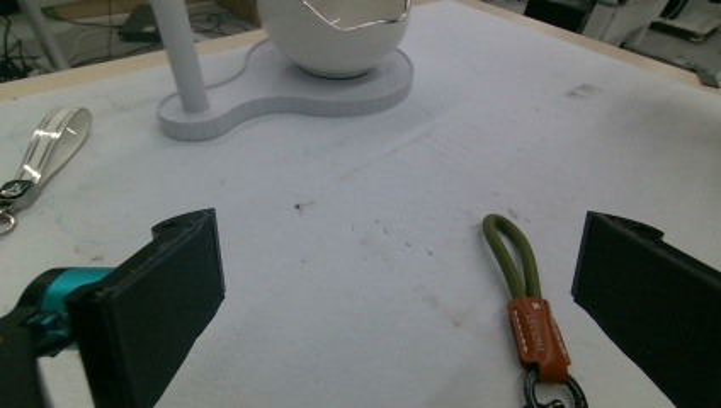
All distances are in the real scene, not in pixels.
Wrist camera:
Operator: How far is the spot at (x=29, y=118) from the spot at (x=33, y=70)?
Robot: 1.710 m
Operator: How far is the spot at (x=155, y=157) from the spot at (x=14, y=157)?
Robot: 0.092 m
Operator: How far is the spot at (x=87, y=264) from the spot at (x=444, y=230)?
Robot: 0.205 m
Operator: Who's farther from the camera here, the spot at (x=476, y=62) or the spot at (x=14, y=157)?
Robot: the spot at (x=476, y=62)
